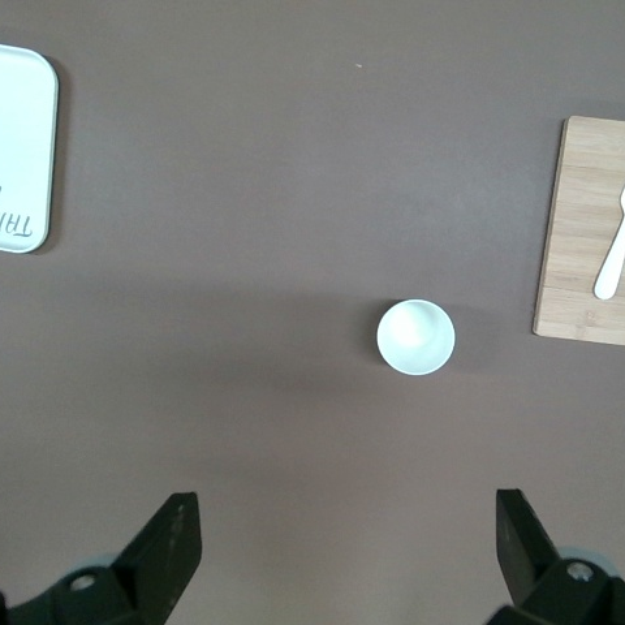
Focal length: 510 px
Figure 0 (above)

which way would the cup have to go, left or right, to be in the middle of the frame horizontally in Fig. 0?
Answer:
left
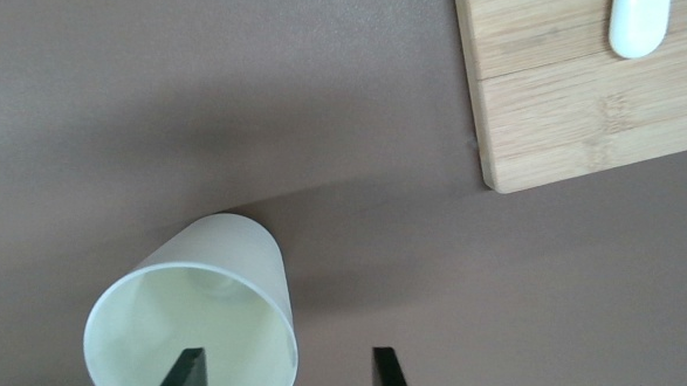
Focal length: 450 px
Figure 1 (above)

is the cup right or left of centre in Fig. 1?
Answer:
left
